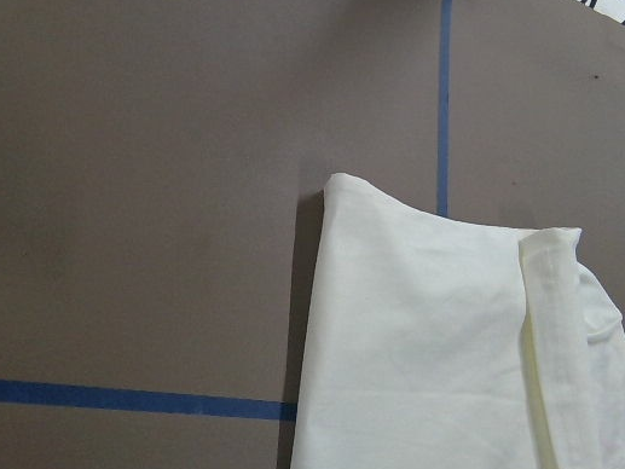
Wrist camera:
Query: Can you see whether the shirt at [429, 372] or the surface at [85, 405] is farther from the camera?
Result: shirt at [429, 372]
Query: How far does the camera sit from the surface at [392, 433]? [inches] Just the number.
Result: 13.7
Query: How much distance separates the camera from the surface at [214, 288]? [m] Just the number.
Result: 0.316
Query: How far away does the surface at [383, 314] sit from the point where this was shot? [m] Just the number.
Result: 0.363
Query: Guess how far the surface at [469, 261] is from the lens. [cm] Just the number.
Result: 40.9
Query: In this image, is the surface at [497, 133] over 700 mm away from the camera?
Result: no
